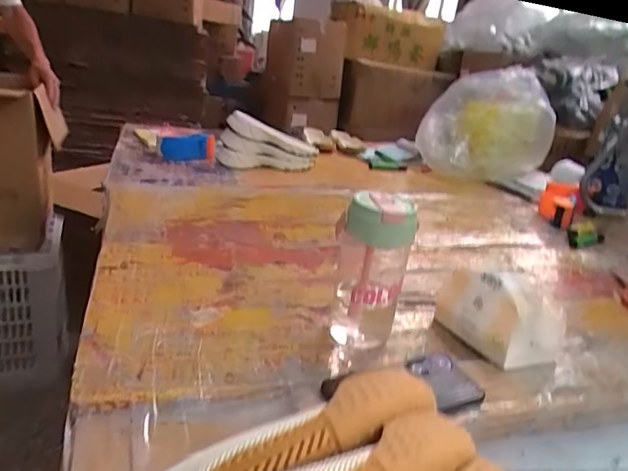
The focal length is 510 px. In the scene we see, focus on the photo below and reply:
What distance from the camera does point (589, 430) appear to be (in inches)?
24.33

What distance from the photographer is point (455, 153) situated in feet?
4.812

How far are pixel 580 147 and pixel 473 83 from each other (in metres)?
1.147

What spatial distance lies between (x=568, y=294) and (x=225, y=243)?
600 millimetres

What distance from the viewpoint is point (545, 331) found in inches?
23.87

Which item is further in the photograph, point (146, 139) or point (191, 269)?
point (146, 139)

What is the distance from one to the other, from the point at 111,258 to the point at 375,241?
0.426 meters

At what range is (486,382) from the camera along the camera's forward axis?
0.591 meters

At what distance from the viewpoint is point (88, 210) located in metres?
1.865

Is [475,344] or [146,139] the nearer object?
[475,344]

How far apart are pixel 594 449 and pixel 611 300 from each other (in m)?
0.349

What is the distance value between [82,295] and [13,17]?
0.991 metres

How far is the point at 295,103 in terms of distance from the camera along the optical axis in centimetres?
283.6

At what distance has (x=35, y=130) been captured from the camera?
1.441 metres

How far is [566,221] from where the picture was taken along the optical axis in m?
1.182

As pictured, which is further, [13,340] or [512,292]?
[13,340]

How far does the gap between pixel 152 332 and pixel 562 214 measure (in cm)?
99.0

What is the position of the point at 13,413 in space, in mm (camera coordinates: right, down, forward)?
(-893, 528, 1502)

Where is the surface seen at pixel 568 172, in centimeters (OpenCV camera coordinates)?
(68.5, -17.0, 136.0)

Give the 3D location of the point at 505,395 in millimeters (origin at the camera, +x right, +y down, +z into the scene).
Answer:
(218, 182, 577)

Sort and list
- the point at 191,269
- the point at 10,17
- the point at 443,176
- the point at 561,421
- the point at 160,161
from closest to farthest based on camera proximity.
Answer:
the point at 561,421
the point at 191,269
the point at 160,161
the point at 443,176
the point at 10,17

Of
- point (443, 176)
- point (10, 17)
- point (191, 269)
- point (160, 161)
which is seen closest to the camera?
point (191, 269)

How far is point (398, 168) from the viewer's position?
1.573 metres
